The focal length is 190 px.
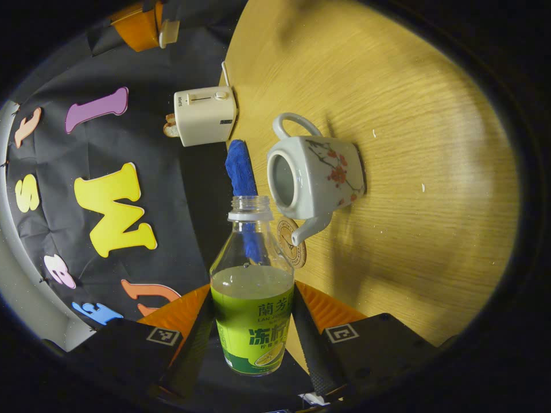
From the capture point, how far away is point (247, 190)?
0.40 meters

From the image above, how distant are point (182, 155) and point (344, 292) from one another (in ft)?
1.98

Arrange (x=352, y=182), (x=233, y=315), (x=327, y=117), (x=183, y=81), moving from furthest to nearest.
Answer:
(x=183, y=81)
(x=327, y=117)
(x=352, y=182)
(x=233, y=315)

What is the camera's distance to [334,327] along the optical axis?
6.7 centimetres

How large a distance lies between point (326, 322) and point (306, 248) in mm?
155

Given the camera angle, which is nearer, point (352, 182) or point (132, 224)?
point (352, 182)

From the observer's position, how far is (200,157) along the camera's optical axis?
1.822ft

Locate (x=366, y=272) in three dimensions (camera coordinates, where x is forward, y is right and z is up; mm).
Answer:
(139, 83, -65)

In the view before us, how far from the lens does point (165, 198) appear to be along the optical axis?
524mm

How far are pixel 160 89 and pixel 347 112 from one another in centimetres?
66.8

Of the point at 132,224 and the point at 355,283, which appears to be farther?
the point at 132,224

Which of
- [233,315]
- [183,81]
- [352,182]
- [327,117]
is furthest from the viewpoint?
[183,81]

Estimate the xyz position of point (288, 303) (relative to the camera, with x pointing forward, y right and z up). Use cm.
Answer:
(10.8, 1.1, -7.4)

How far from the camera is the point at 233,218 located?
111 millimetres

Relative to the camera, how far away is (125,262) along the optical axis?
1.641 feet

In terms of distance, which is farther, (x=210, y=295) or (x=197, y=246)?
(x=197, y=246)

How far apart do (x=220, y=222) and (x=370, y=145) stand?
1.879 feet

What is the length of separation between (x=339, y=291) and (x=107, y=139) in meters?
0.79

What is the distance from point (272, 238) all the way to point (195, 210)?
523 millimetres

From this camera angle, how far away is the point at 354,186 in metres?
0.12

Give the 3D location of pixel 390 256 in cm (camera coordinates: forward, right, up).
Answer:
(11.5, 8.9, -4.1)

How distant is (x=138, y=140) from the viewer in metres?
0.45

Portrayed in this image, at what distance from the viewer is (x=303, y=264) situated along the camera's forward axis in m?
0.24
